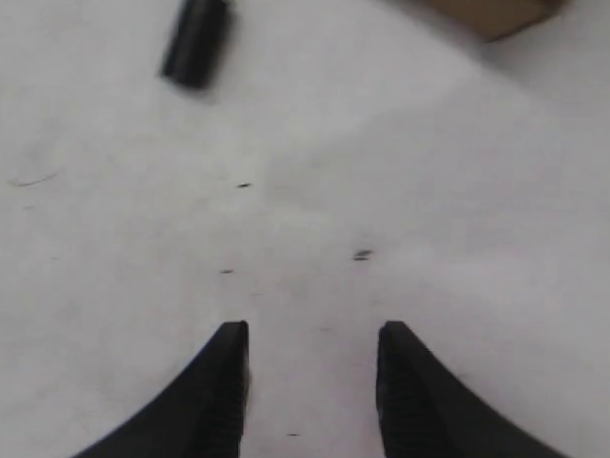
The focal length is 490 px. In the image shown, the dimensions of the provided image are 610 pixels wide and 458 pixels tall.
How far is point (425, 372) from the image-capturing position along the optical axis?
8.9 centimetres

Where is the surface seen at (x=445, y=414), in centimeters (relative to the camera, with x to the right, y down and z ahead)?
(2.2, 2.9, 7.7)

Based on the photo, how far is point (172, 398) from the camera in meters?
0.09

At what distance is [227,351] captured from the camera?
0.338 feet

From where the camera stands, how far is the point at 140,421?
0.08m

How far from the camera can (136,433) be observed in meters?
0.08

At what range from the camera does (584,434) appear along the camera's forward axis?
18.1cm

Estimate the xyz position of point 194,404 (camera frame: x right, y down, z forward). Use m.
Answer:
(-0.019, 0.030, 0.085)

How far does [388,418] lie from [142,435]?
5.4 cm

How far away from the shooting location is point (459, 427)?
0.07 meters

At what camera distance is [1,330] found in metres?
0.19

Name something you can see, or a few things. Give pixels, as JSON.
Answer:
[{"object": "loose black sleeve", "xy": [197, 37]}, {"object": "cardboard box", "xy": [485, 9]}]
